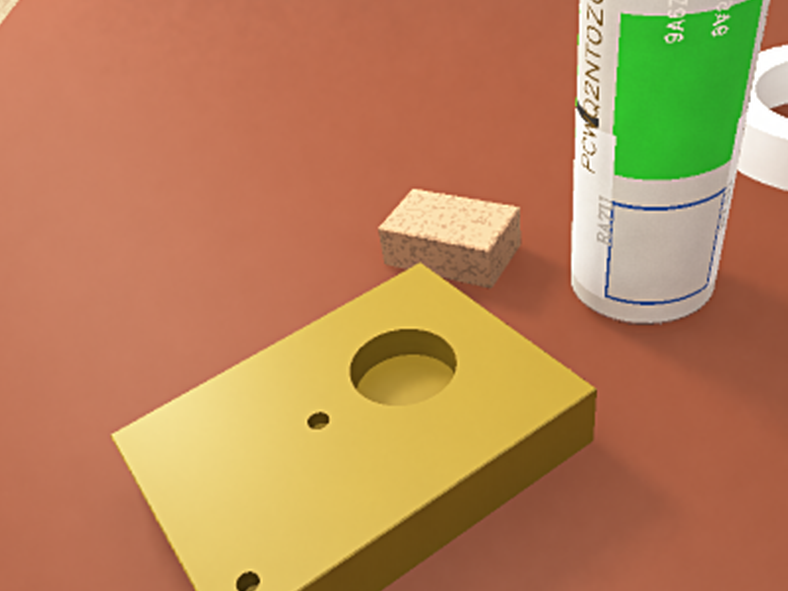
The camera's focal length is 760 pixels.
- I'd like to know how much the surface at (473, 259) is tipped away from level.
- 89 degrees
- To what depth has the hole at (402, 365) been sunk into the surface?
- 1.3 cm
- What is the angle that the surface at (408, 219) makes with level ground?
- 0 degrees
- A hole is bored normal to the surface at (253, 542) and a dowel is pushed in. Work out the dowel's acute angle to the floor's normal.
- 0 degrees
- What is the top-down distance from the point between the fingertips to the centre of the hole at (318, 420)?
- 11.1 cm
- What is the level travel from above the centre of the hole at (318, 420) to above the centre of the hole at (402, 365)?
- 3.5 cm
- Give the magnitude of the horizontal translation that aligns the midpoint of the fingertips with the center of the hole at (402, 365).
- 12.7 cm
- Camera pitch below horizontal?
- 39 degrees
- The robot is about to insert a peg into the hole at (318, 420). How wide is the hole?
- 0.7 cm
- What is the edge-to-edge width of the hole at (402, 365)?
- 3.7 cm
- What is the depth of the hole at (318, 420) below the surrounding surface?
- 0.6 cm
